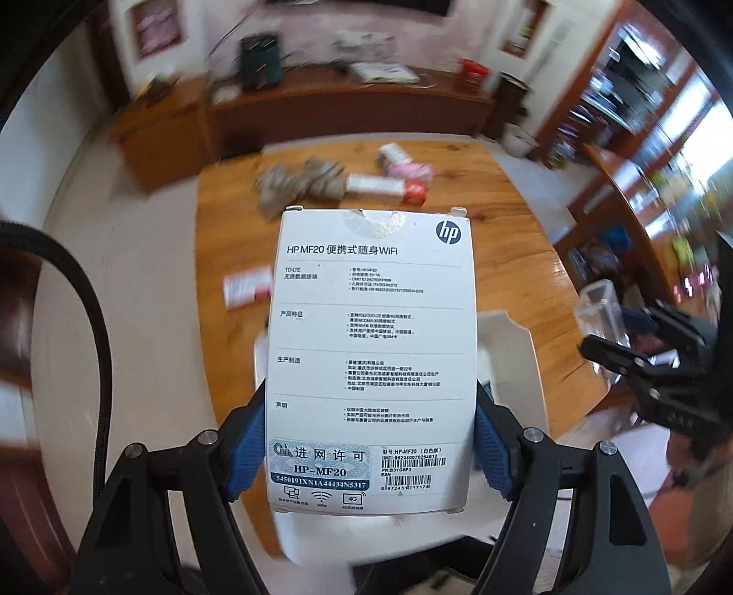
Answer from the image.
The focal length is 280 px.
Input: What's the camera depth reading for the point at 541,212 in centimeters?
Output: 141.5
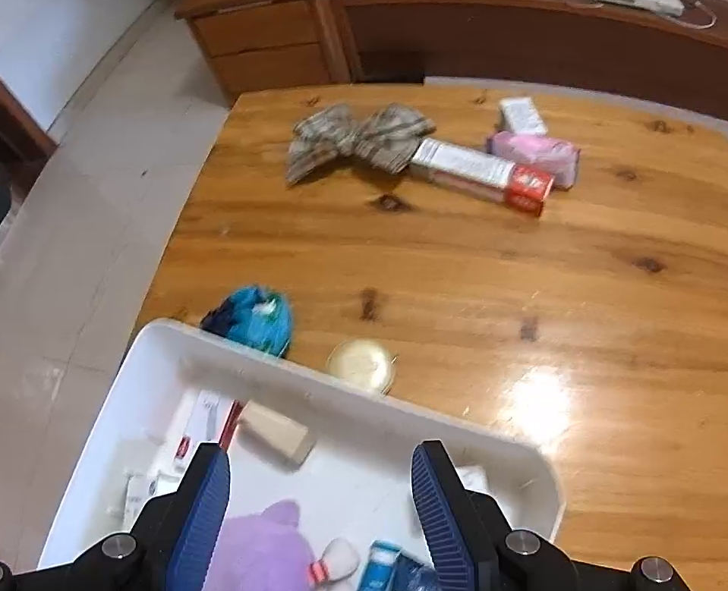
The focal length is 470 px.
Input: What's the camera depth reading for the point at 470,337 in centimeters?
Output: 37.6
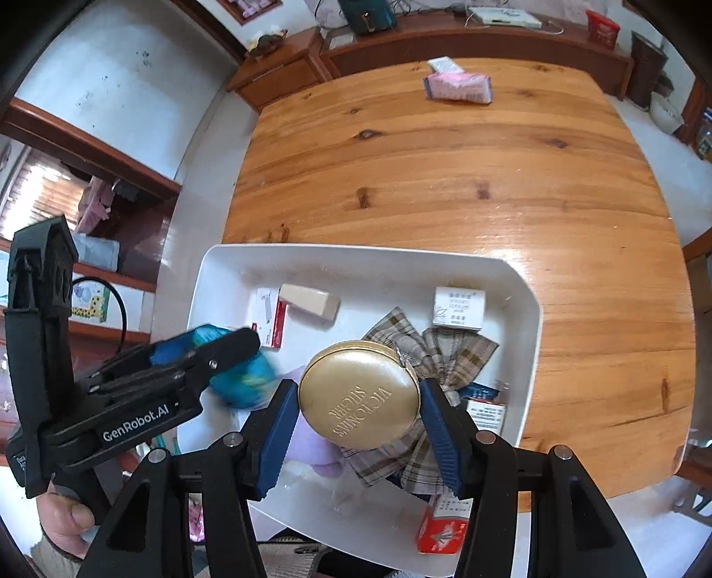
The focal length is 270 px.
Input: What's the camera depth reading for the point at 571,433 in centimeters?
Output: 16.4
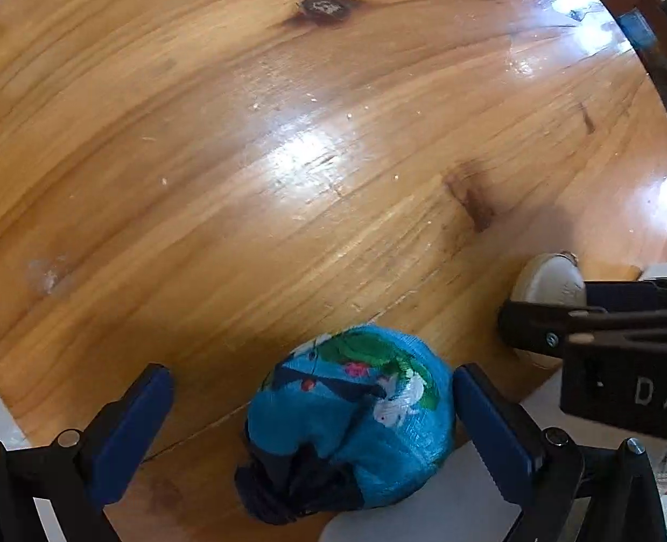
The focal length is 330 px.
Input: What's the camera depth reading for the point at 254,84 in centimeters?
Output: 17.6
